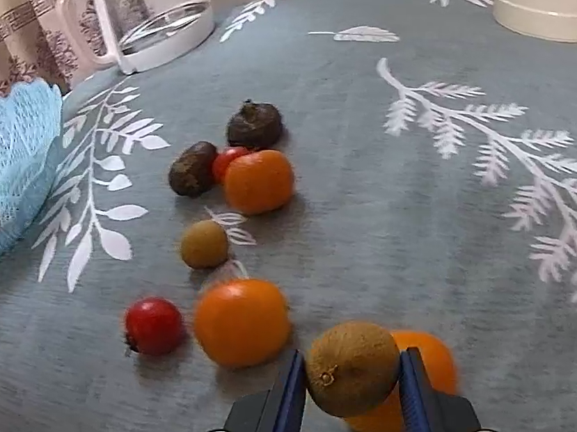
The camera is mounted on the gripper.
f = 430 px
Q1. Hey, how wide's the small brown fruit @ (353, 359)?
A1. 2.5 centimetres

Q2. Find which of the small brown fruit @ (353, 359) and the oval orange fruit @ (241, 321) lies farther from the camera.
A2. the oval orange fruit

